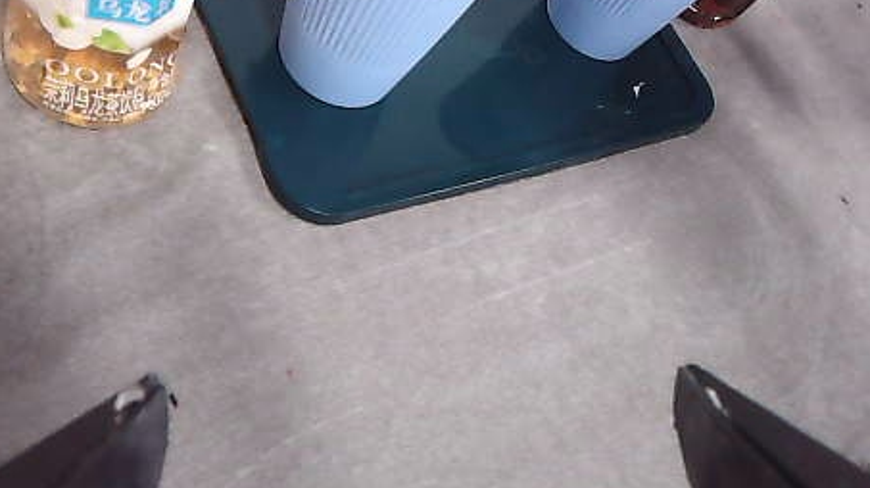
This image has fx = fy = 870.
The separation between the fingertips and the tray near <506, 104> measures thirty-two centimetres.
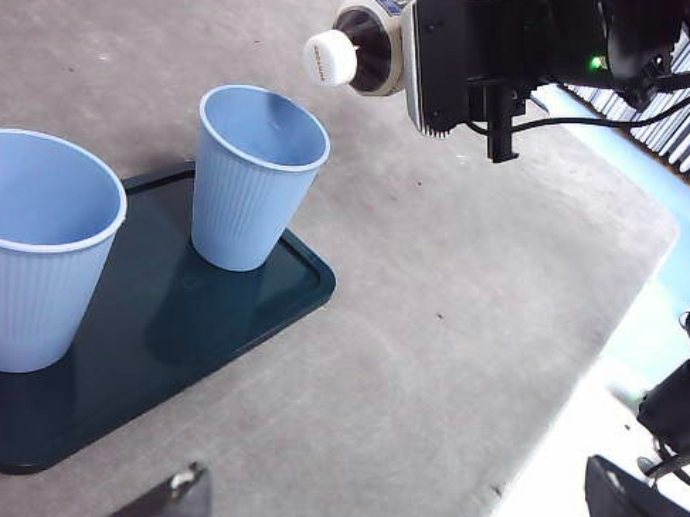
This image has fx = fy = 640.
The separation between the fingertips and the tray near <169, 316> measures thirty-three centimetres.
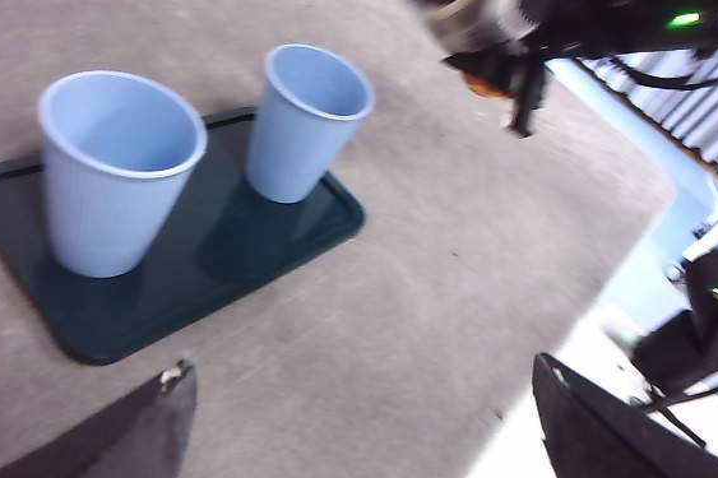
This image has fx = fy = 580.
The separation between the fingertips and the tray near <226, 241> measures thirty-three centimetres.
